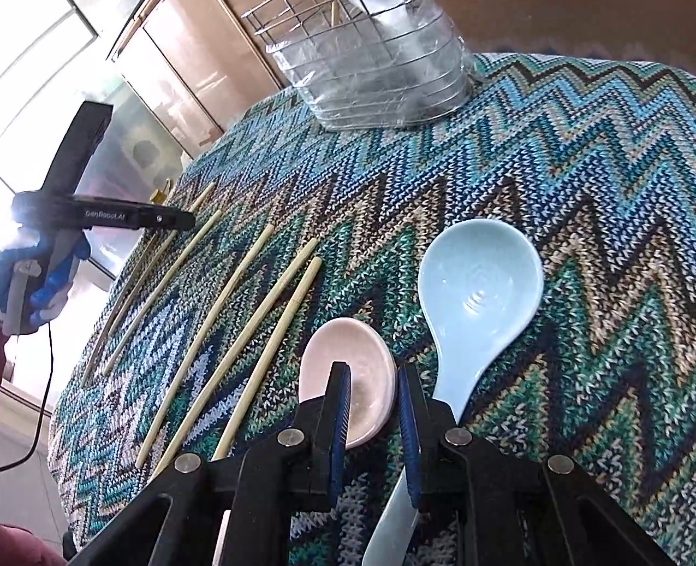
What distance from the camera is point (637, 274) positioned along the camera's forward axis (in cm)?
10.4

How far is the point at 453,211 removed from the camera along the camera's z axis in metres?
0.165

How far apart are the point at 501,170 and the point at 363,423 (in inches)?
5.75

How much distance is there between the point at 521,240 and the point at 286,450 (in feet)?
0.357

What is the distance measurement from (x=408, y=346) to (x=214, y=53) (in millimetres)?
563

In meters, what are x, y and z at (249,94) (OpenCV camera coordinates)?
(-0.177, -0.326, 0.502)

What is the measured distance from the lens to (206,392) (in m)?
0.177

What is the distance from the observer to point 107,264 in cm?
91.6

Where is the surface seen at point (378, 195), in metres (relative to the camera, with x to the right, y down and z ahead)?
(0.018, -0.053, 0.198)

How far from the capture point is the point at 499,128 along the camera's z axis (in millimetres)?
184

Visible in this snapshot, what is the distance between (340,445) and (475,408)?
0.061 metres

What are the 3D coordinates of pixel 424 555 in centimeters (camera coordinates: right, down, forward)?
(2.5, 9.8, 9.0)

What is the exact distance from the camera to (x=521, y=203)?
0.147 m

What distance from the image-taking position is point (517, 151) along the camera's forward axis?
0.165m

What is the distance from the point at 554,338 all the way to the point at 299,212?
0.175m

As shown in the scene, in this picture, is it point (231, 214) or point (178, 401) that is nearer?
point (178, 401)

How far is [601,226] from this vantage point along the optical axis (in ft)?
0.400

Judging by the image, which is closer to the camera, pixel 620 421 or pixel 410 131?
pixel 620 421

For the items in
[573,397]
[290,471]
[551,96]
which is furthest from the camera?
[551,96]

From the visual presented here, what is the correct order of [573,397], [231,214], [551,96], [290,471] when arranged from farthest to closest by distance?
[231,214] → [551,96] → [573,397] → [290,471]

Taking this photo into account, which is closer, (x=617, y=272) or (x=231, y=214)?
(x=617, y=272)

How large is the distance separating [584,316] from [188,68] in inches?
27.70

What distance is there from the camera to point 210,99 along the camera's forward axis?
56.3cm
